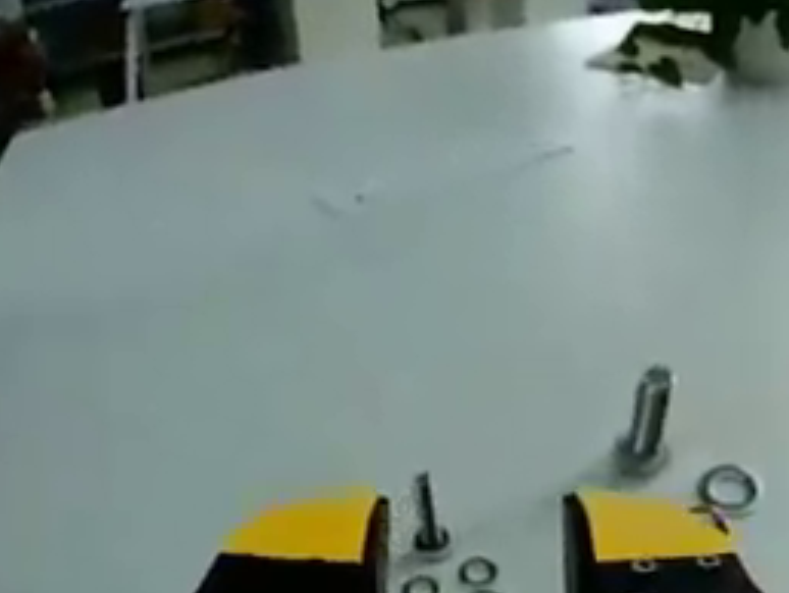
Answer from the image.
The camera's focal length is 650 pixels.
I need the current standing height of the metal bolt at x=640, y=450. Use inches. 2.6 inches
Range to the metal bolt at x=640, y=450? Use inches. 13.2 inches
